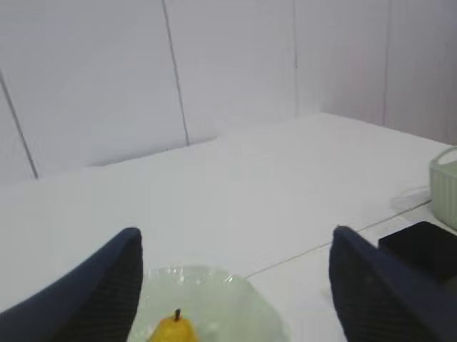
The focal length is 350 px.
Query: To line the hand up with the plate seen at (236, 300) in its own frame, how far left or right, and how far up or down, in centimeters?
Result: Right by 0.5 cm / down by 22.5 cm.
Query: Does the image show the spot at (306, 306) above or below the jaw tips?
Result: Below.
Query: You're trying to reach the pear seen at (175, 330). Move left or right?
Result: Left.
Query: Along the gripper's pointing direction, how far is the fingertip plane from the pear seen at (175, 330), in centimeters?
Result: 13.4 cm.
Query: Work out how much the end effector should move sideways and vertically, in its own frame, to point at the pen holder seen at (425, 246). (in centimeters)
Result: Right by 19.9 cm / down by 14.3 cm.
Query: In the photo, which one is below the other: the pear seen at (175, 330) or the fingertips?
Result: The pear seen at (175, 330).
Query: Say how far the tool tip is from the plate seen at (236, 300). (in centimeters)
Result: 31.5 cm.
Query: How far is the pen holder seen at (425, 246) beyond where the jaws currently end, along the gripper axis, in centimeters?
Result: 21.0 cm.
